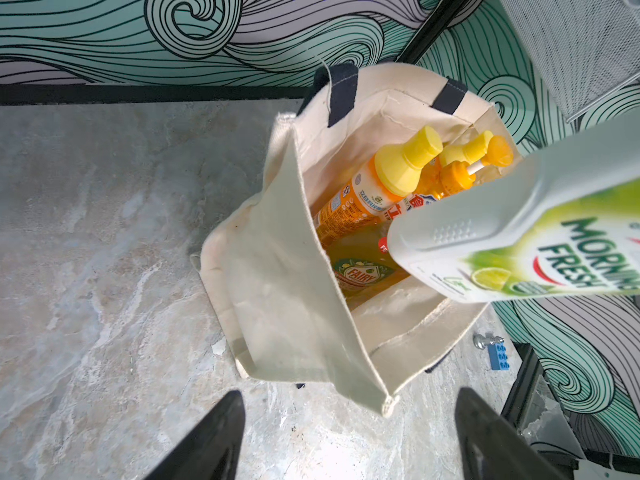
left or right the bag at (x=294, y=334) = Left.
end effector to the bag at (x=294, y=334) axial = 9 cm.
